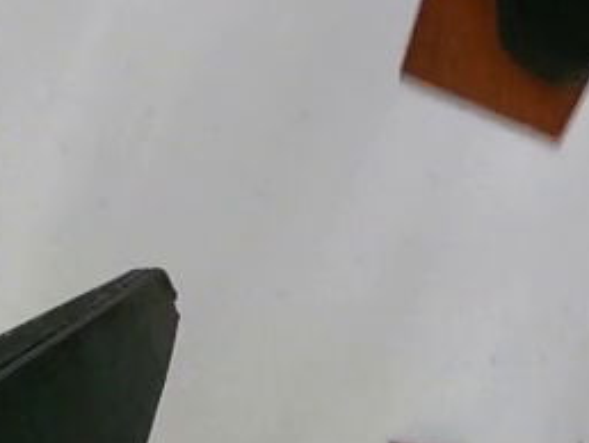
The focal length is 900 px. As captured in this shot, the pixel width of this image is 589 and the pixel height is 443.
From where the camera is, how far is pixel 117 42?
440 mm

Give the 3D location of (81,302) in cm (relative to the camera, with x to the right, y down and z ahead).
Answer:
(-3.0, 1.1, 13.6)

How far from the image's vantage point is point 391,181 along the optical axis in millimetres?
383

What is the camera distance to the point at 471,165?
36.6 cm

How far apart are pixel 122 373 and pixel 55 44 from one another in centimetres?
34.6

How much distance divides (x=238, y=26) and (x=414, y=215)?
0.387 ft

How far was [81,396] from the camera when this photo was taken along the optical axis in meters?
0.13

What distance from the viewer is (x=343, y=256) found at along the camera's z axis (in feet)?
1.30

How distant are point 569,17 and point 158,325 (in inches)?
3.31

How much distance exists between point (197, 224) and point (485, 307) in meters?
0.14

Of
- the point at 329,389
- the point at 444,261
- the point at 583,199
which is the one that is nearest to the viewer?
the point at 583,199

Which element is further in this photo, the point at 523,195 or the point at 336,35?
the point at 336,35

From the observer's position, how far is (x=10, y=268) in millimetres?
479

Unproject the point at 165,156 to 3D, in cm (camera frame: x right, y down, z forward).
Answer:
(-5.8, -3.1, 43.3)

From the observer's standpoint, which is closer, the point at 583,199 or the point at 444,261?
the point at 583,199

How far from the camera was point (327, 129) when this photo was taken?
395 millimetres

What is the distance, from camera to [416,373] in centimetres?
38.5

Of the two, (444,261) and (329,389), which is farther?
(329,389)

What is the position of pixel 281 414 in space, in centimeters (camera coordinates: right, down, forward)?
(-0.4, 8.7, 41.6)

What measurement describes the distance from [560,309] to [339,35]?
151 mm

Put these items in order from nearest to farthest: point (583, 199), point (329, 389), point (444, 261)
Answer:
point (583, 199) < point (444, 261) < point (329, 389)

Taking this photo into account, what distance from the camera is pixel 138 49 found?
43.5cm

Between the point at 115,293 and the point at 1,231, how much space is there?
0.36 metres
